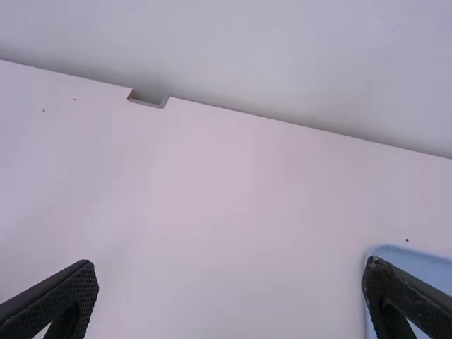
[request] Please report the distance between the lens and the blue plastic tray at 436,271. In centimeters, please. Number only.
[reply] 32.9
